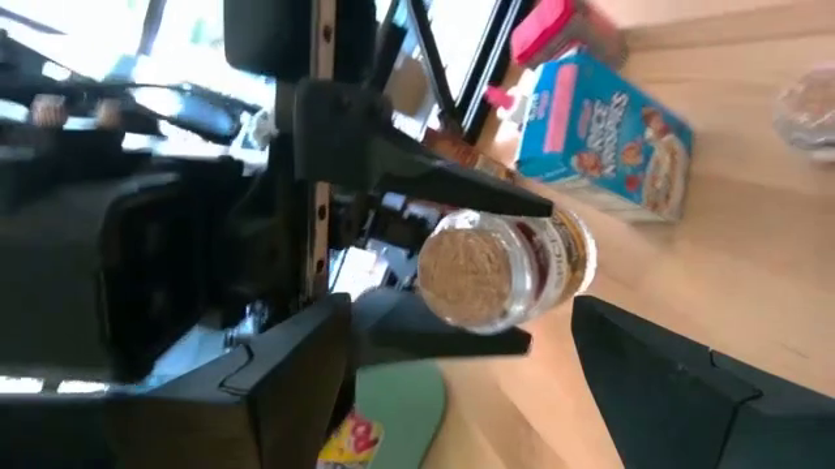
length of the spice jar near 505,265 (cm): 6.1
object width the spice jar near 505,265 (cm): 3.4
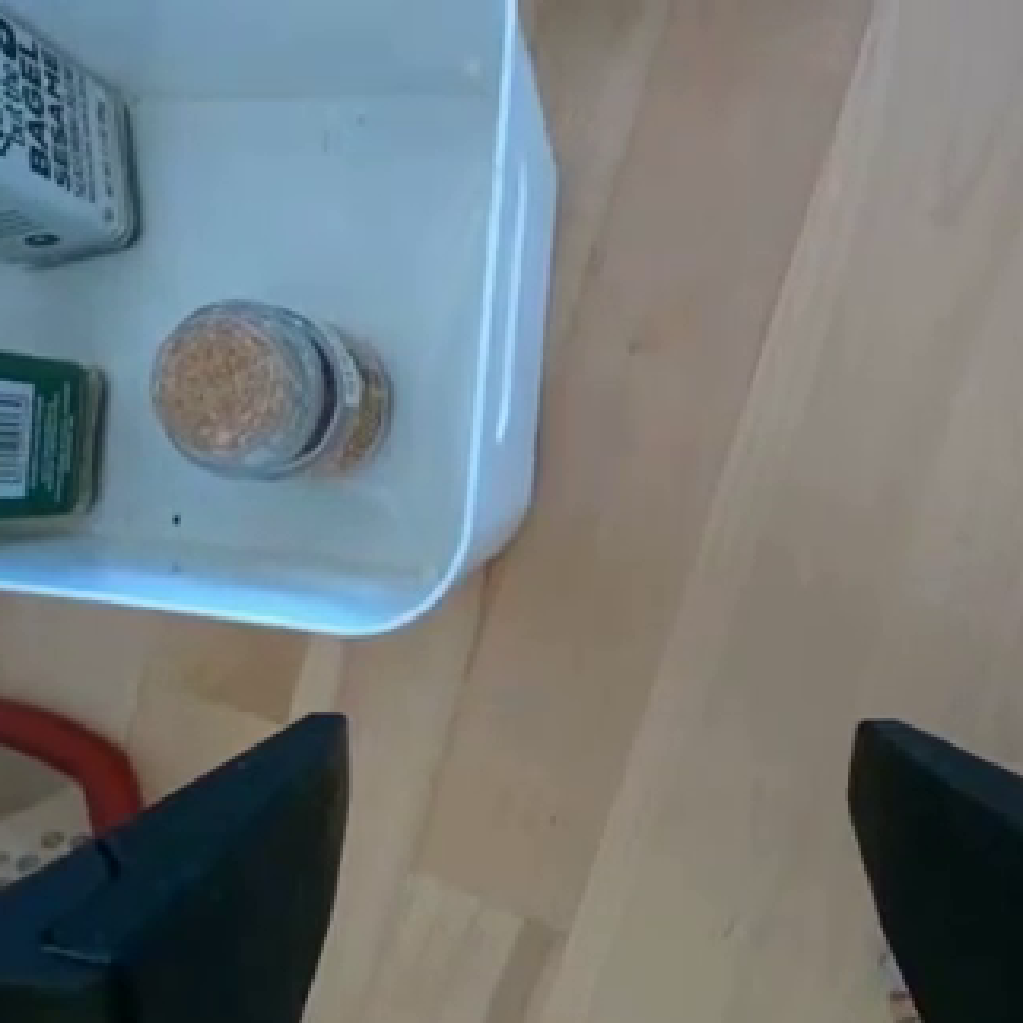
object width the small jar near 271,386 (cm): 3.8
